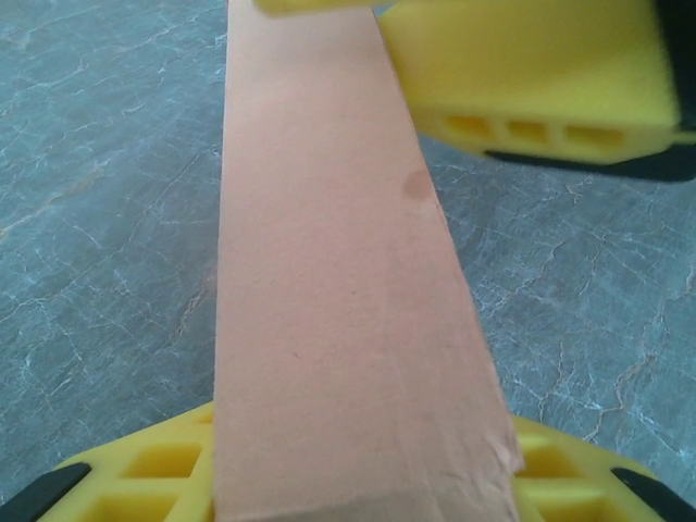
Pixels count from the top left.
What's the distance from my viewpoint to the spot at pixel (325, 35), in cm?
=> About 10.1 centimetres from the camera.
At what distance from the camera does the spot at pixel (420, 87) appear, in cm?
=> I'd say 8.5 centimetres.
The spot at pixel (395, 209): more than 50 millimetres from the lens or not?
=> yep
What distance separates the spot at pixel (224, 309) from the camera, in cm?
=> The depth is 7.1 centimetres.
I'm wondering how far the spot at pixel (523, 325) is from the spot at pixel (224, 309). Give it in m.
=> That's roughly 0.153 metres.
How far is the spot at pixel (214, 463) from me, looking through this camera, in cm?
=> Roughly 6.1 centimetres.
